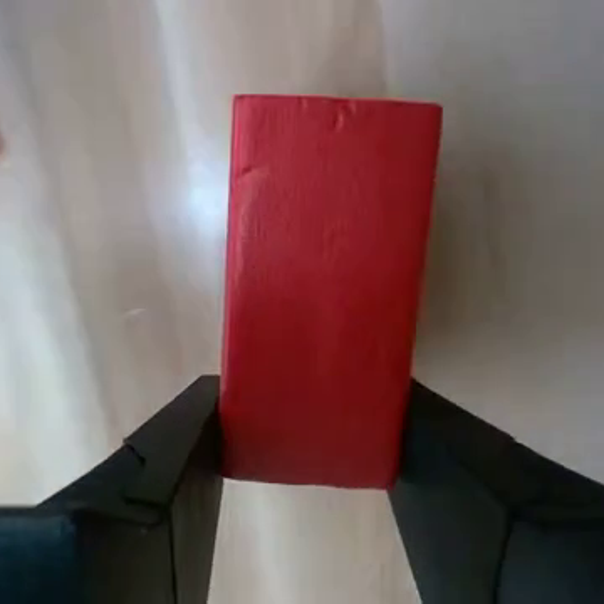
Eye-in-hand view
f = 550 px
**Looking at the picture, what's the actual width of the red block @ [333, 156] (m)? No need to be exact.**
approx. 0.03 metres

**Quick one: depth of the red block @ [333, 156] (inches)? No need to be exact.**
approx. 3 inches

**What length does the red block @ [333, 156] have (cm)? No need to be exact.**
approx. 6 centimetres

